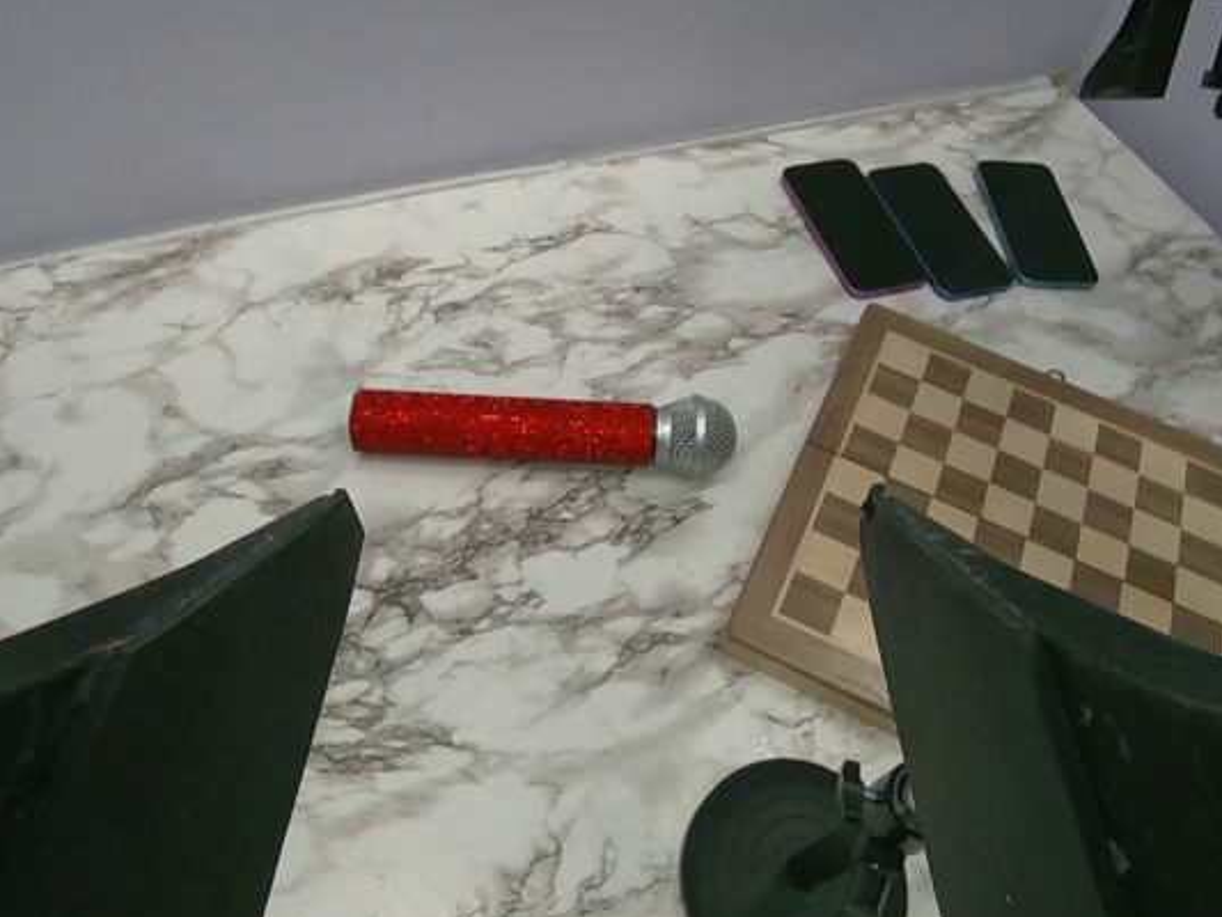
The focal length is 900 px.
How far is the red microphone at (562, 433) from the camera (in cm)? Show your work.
Actual size: about 23.1 cm
Edge pixels: (349, 429), (734, 438)
Size in the image = sqrt((734 - 349)^2 + (438 - 429)^2) = 385 px
Depth = focal length * actual size / size in the image = 900 * 23.1 / 385 = 54.0 cm
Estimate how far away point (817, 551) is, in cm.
52.8
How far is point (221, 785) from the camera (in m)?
0.103
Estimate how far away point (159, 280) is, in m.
0.619
